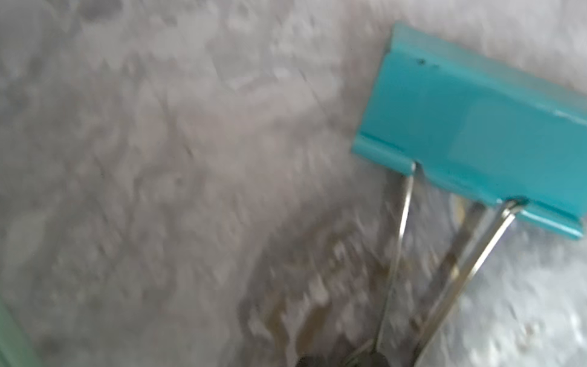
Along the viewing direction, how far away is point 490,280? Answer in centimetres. 9.1 cm, roughly.
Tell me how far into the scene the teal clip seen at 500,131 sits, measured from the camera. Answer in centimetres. Estimated at 7.4 cm.
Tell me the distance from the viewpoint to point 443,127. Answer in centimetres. Maybe 7.7 cm.
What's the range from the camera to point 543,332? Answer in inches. The camera is 3.6 in from point 543,332.
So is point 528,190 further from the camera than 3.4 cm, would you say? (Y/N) Y
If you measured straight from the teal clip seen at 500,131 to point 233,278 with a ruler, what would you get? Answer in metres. Best guess: 0.066 m.
